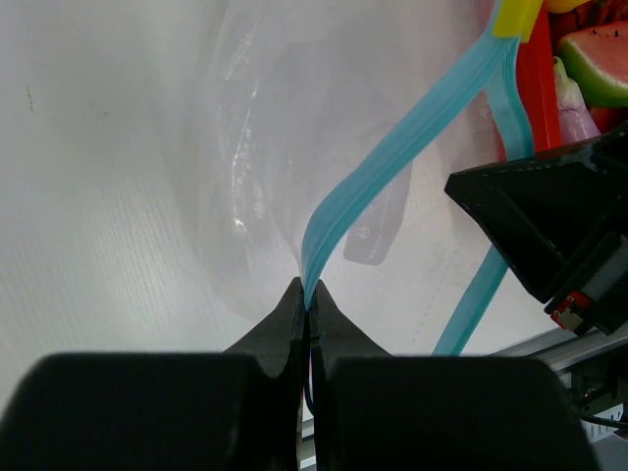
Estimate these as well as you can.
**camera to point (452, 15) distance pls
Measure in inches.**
12.5 inches

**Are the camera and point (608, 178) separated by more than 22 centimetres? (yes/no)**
no

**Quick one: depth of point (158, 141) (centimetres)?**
28.3 centimetres

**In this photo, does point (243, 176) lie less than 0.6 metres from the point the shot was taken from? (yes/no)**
yes

